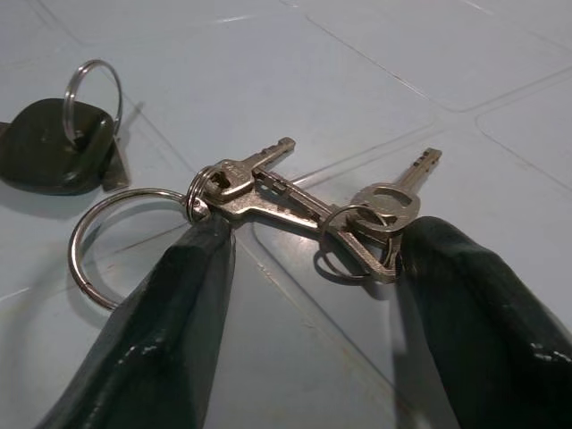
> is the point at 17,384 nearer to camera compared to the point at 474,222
Yes.
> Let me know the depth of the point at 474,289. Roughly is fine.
From the lens, the point at 474,289 is about 67 mm away.
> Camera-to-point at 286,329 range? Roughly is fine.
The point at 286,329 appears at a camera distance of 94 mm.
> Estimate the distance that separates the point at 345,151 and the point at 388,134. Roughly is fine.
The vector from the point at 345,151 to the point at 388,134 has a length of 20 mm.
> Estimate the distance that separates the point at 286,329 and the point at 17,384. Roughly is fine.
The distance of the point at 286,329 from the point at 17,384 is about 61 mm.
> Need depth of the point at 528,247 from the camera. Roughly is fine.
The z-distance from the camera to the point at 528,247 is 112 mm.
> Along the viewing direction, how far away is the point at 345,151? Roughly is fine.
The depth of the point at 345,151 is 132 mm.
